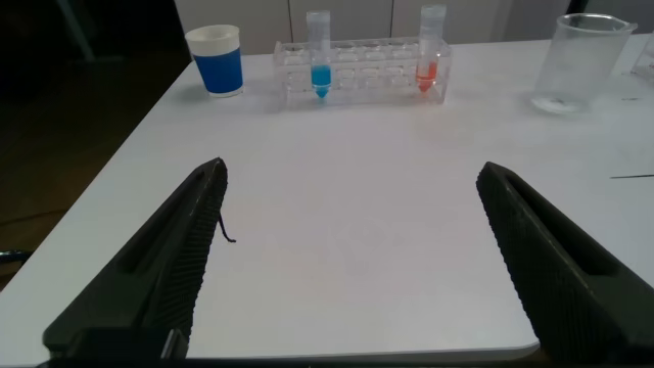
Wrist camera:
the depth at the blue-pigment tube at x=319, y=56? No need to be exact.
45 cm
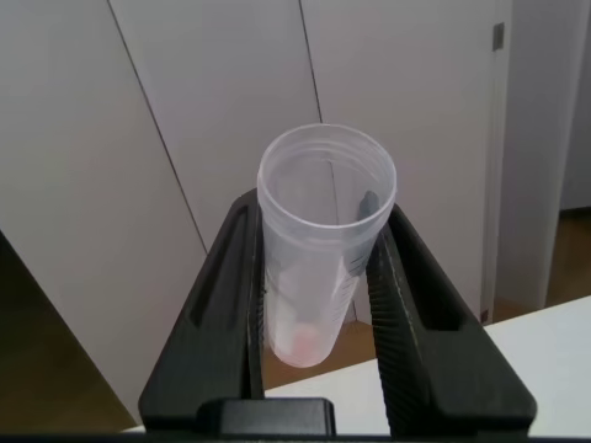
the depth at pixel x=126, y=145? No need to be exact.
91 cm
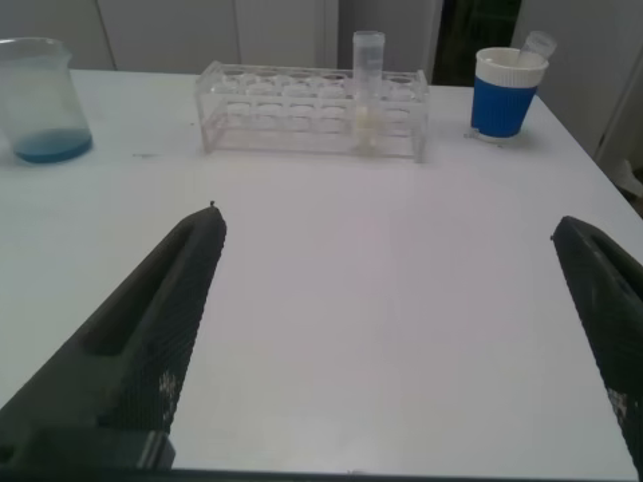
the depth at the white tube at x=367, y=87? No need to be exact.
44 cm
